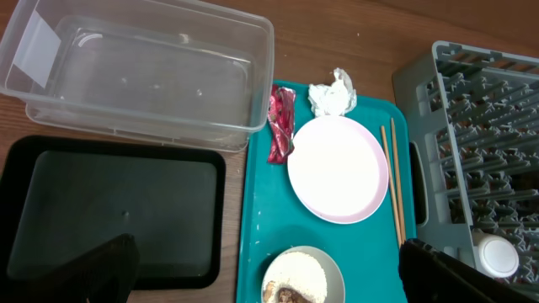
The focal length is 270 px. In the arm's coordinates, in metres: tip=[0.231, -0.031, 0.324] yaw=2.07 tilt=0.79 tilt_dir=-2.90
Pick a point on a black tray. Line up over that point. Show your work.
Black tray: pixel (96, 190)
Going straight down, the gripper lands at: (210, 238)
Error right in the picture: about -0.162 m
Error up in the picture: about 0.062 m
Picture right, in the arm's axes = (cos(yaw), sin(yaw)) = (cos(2.07), sin(2.07)) = (-0.479, 0.878)
Picture up, in the arm's axes = (-sin(yaw), cos(yaw)) = (-0.878, -0.479)
Move = error right * picture right + error up * picture up = -0.162 * (-0.479, 0.878) + 0.062 * (-0.878, -0.479) = (0.023, -0.172) m
Target = tip + move = (0.231, -0.031) + (0.023, -0.172) = (0.254, -0.203) m
Length of the move = sqrt(0.023^2 + (-0.172)^2) = 0.174 m
Lined up already (within 0.02 m)? 0.174 >= 0.02, so no
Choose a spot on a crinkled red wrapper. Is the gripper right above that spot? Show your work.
Crinkled red wrapper: pixel (283, 95)
Going straight down, the gripper lands at: (210, 238)
Error right in the picture: about 0.102 m
Error up in the picture: about 0.235 m
Picture right, in the arm's axes = (cos(yaw), sin(yaw)) = (cos(2.07), sin(2.07)) = (-0.479, 0.878)
Picture up, in the arm's axes = (-sin(yaw), cos(yaw)) = (-0.878, -0.479)
Move = error right * picture right + error up * picture up = 0.102 * (-0.479, 0.878) + 0.235 * (-0.878, -0.479) = (-0.255, -0.023) m
Target = tip + move = (0.231, -0.031) + (-0.255, -0.023) = (-0.024, -0.054) m
Length of the move = sqrt((-0.255)^2 + (-0.023)^2) = 0.256 m
Lined up (within 0.02 m)? 0.256 >= 0.02, so no
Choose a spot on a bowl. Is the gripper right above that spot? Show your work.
Bowl: pixel (333, 276)
Going straight down, the gripper lands at: (210, 238)
Error right in the picture: about 0.180 m
Error up in the picture: about -0.050 m
Picture right, in the arm's axes = (cos(yaw), sin(yaw)) = (cos(2.07), sin(2.07)) = (-0.479, 0.878)
Picture up, in the arm's axes = (-sin(yaw), cos(yaw)) = (-0.878, -0.479)
Move = error right * picture right + error up * picture up = 0.180 * (-0.479, 0.878) + (-0.050) * (-0.878, -0.479) = (-0.042, 0.182) m
Target = tip + move = (0.231, -0.031) + (-0.042, 0.182) = (0.189, 0.151) m
Length of the move = sqrt((-0.042)^2 + 0.182^2) = 0.187 m
Lined up (within 0.02 m)? 0.187 >= 0.02, so no
